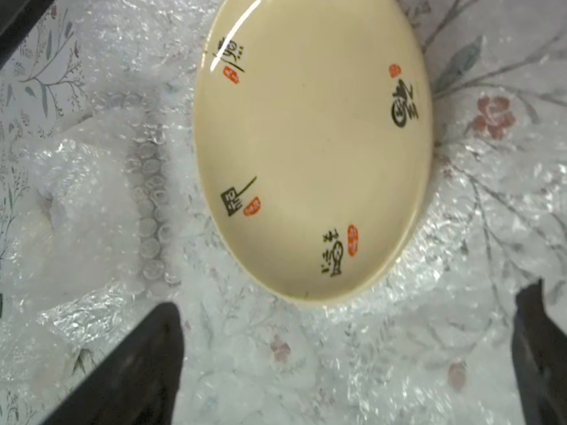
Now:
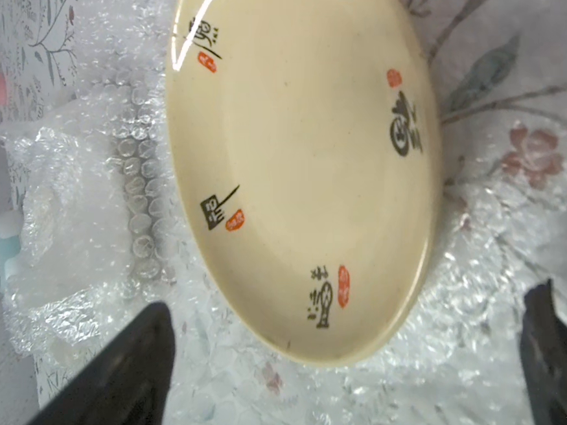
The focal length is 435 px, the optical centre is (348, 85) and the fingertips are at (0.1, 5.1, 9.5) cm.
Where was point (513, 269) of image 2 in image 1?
[483, 200]
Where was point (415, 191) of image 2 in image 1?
[412, 152]
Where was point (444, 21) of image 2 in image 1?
[430, 29]
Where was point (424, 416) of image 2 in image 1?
[418, 337]
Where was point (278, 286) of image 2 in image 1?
[294, 253]
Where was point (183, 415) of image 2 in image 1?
[191, 410]
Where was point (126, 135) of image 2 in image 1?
[146, 140]
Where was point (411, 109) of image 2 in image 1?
[408, 91]
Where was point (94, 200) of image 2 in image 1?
[108, 206]
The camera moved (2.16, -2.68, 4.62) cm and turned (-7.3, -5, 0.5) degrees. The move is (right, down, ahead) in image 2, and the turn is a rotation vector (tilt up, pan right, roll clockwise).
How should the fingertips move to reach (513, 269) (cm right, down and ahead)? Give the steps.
In image 1: (483, 200)
Lens distortion: small
With the camera's turn undone = (483, 200) rotated by (7.3, 5, -0.5) degrees = (523, 144)
Shift in y = 144 − 269 = -125 px
Pixels from centre = 144 − 85 = 59 px
Depth = (focal length × move down − pixels from centre × move ahead) / shift = (435 × (-2.68) − 59 × 4.62) / (-125) = (-1165.8 − 272.58) / (-125) = -1438.38 / (-125) = 11.5 cm
Right of the camera ≈ 4.4 cm
Down from the camera ≈ 4.6 cm
Offset = (right, down, depth) − fingertips = (4.4, 4.6, 11.5) − (0.1, 5.1, 9.5) = (4.3, -0.5, 2.0) cm
Would the fingertips close on that exact spot? no
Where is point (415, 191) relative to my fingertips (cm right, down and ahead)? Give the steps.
In image 1: (412, 152)
Lens distortion: small
With the camera's turn undone = (412, 152) rotated by (7.3, 5, -0.5) degrees = (451, 96)
Shift in y = 96 − 191 = -95 px
Pixels from centre = 96 − 85 = 11 px
Depth = (focal length × move down − pixels from centre × move ahead) / shift = (435 × (-2.68) − 11 × 4.62) / (-95) = (-1165.8 − 50.82) / (-95) = -1216.62 / (-95) = 12.8 cm
Right of the camera ≈ 2.0 cm
Down from the camera ≈ 2.9 cm
Offset = (right, down, depth) − fingertips = (2.0, 2.9, 12.8) − (0.1, 5.1, 9.5) = (1.9, -2.2, 3.3) cm
Would the fingertips close on that exact spot? no
